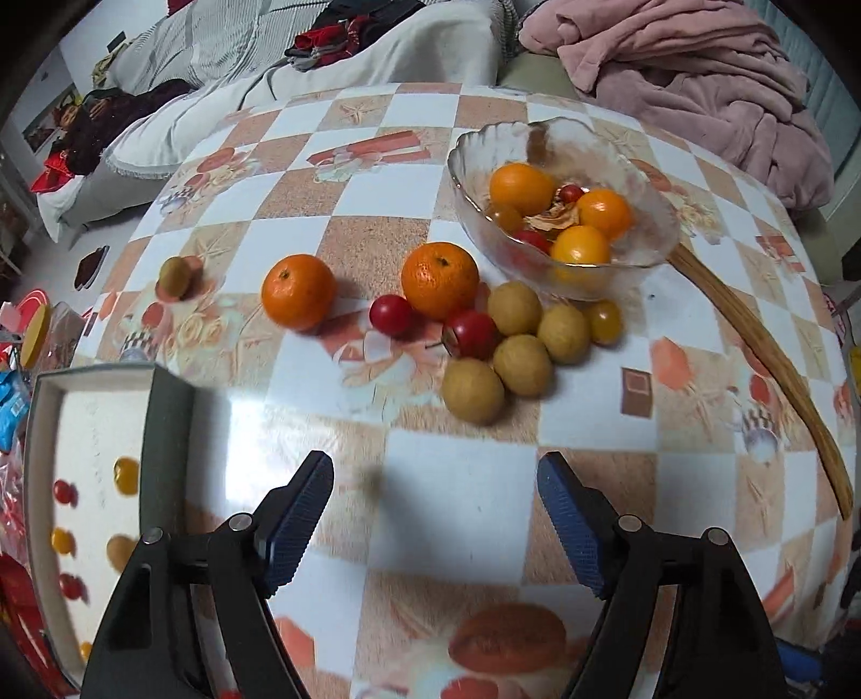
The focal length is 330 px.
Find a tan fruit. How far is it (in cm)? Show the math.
Pixel: (473, 394)
Edges: (442, 383), (504, 398)
Apparent size = sqrt((504 - 442)^2 + (398 - 383)^2) = 64 px
Physical size ≈ 2.6 cm
Distance from the camera = focal length * physical size / apparent size = 330 * 2.6 / 64 = 13.4 cm
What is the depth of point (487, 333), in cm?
14.2
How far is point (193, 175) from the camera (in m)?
0.243
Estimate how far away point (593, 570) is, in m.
0.063
